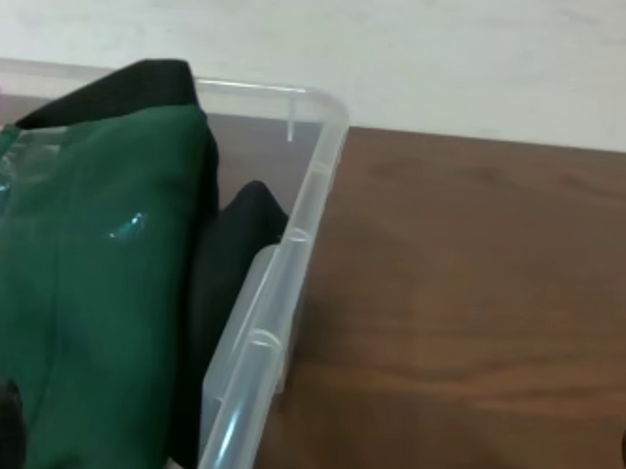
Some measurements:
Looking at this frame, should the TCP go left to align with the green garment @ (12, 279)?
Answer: yes
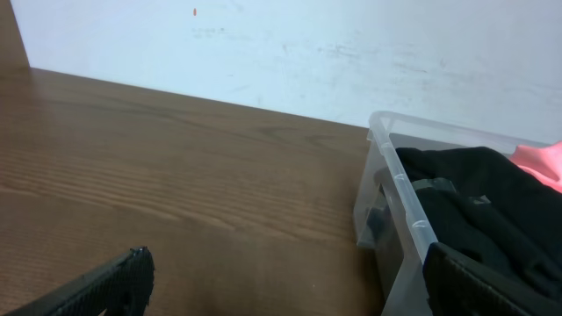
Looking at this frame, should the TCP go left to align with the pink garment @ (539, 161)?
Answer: no
